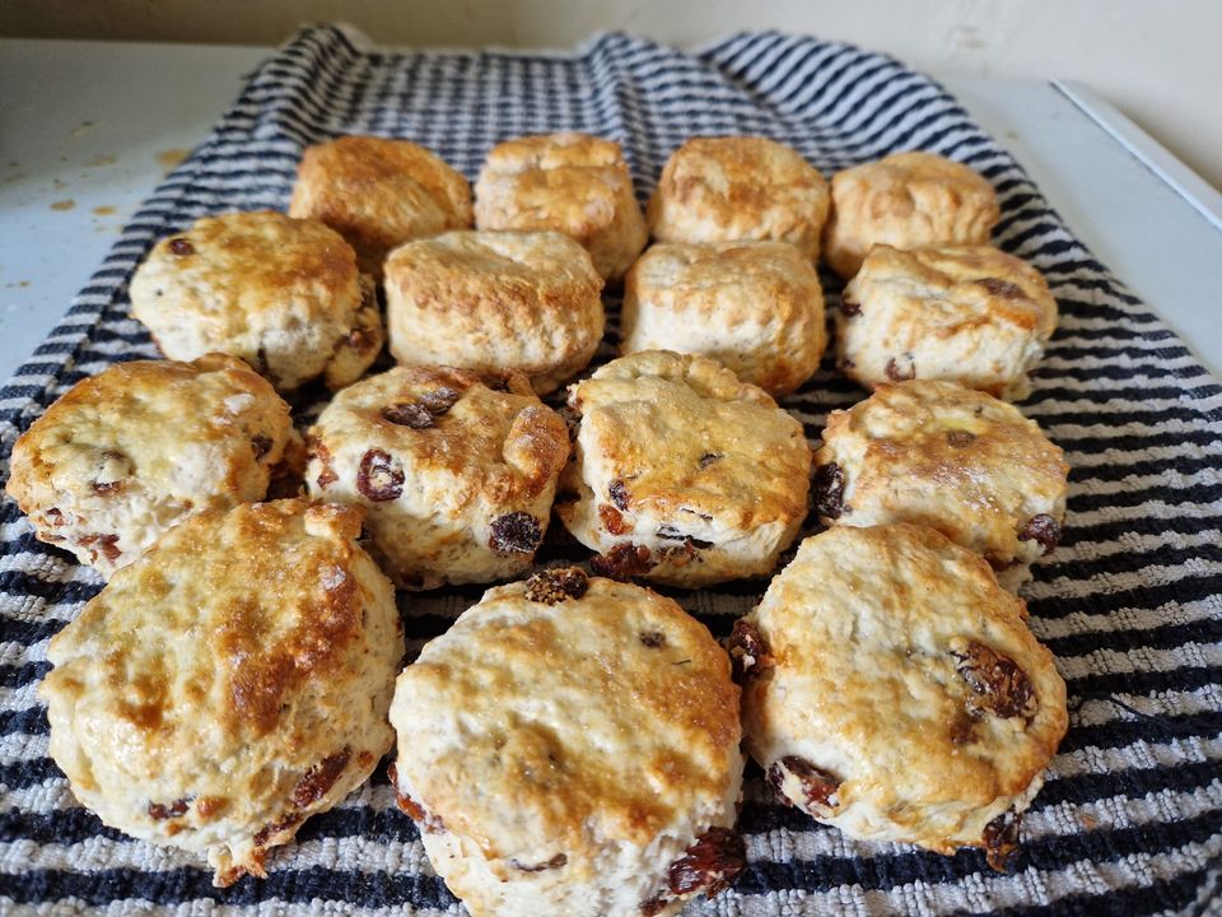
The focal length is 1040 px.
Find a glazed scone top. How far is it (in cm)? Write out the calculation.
Pixel: (569, 722)
Endpoints: (401, 735), (737, 707)
Size in pixels = √((737 - 401)² + (735 - 707)²) = 337 px
True size ≈ 5.7 cm
Distance from the camera = focal length · true size / size in pixels = 1040 · 5.7 / 337 = 17.6 cm
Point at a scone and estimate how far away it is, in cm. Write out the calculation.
Pixel: (227, 680)
Endpoints: (105, 822), (357, 512)
Size in pixels = √((357 - 105)² + (822 - 512)²) = 400 px
True size ≈ 6.9 cm
Distance from the camera = focal length · true size / size in pixels = 1040 · 6.9 / 400 = 17.9 cm
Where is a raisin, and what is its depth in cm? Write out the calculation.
Pixel: (994, 682)
Endpoints: (952, 648), (1031, 716)
Size in pixels = √((1031 - 952)² + (716 - 648)²) = 104 px
True size ≈ 1.9 cm
Distance from the camera = focal length · true size / size in pixels = 1040 · 1.9 / 104 = 19.0 cm
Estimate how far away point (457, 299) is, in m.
0.24
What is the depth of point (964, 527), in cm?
21.6
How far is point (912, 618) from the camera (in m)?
0.19
